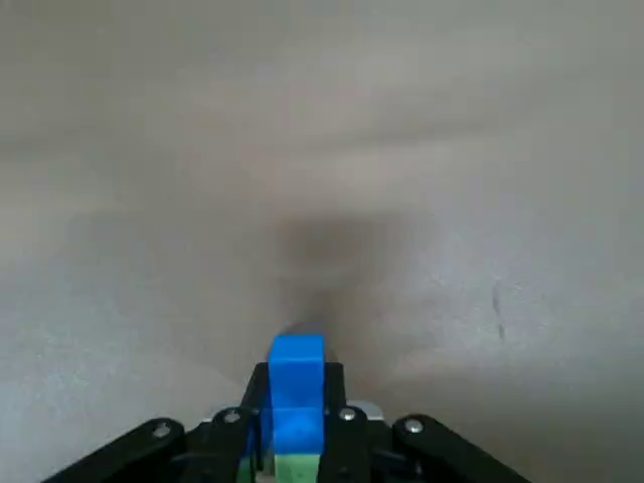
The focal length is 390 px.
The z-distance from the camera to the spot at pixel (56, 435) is 16.3 cm.
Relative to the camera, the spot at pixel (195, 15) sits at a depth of 13.7 cm.
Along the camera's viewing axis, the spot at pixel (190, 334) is 15.6 cm out.
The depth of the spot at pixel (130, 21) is 13.7 cm.
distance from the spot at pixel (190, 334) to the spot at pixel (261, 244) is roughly 4.7 cm
